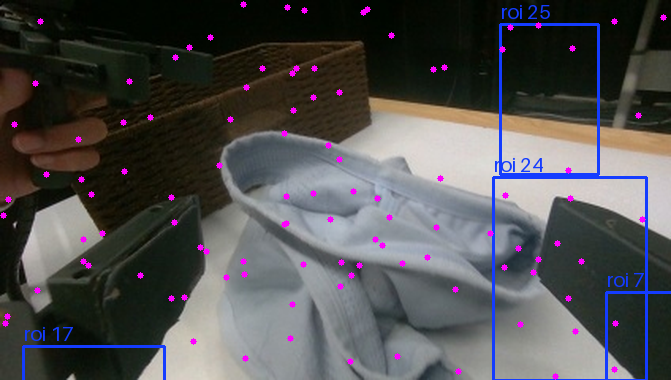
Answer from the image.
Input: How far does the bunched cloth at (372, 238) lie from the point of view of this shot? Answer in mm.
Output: Approximately 170mm
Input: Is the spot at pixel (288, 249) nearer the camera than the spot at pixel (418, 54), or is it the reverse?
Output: The spot at pixel (288, 249)
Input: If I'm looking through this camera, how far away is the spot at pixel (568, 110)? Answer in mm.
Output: Approximately 1807mm
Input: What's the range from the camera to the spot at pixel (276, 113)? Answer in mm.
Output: Approximately 406mm
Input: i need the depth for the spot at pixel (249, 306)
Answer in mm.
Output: Approximately 218mm
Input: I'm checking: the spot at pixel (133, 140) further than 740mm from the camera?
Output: No
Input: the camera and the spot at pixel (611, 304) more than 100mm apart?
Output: No
